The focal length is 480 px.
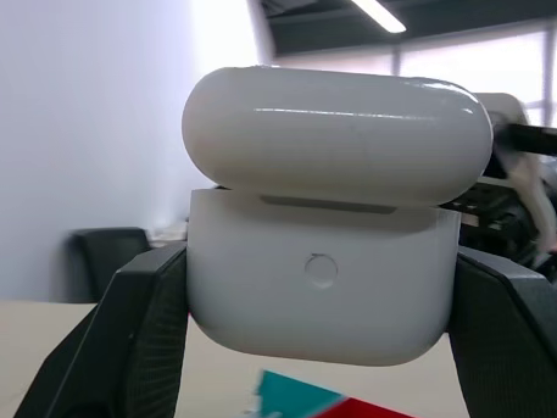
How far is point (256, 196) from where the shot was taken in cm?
8.8

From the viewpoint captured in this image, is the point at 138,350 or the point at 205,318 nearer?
the point at 138,350

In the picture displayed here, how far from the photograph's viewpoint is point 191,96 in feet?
0.265

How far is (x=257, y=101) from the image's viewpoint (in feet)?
0.254

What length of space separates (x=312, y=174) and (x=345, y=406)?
0.259 m

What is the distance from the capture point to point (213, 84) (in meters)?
0.080

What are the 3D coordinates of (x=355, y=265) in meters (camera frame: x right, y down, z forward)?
(0.014, 0.010, 0.086)

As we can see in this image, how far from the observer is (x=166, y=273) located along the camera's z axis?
0.081 meters

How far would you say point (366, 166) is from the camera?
7.7 cm

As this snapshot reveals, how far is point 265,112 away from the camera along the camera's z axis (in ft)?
0.253

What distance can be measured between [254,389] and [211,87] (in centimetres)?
39.9

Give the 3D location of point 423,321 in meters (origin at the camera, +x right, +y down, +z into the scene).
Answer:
(0.026, 0.020, 0.085)

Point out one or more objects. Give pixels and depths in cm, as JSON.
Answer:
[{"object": "case", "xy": [319, 282], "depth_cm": 8.8}]

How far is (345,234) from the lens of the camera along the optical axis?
0.087m

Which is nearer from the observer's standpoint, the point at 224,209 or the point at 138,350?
the point at 138,350

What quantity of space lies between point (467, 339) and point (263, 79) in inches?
2.27
